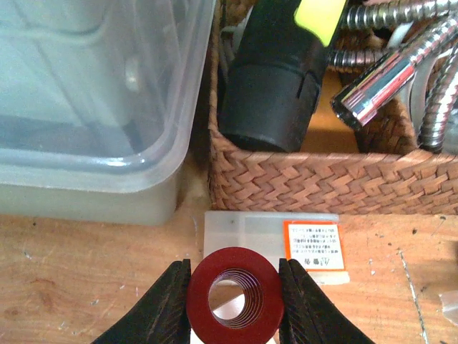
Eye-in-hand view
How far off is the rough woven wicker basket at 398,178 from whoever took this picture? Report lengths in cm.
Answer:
The range from the camera to the rough woven wicker basket at 398,178 is 15.7 centimeters.
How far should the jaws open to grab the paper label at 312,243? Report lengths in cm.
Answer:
Edge to edge, the paper label at 312,243 spans 3.9 centimeters.
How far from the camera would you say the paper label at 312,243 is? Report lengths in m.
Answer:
Relative to the camera, the paper label at 312,243 sits at a depth of 0.191 meters.
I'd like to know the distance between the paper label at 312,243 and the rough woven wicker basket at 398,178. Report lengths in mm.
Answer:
The Euclidean distance from the paper label at 312,243 to the rough woven wicker basket at 398,178 measures 68 millimeters.
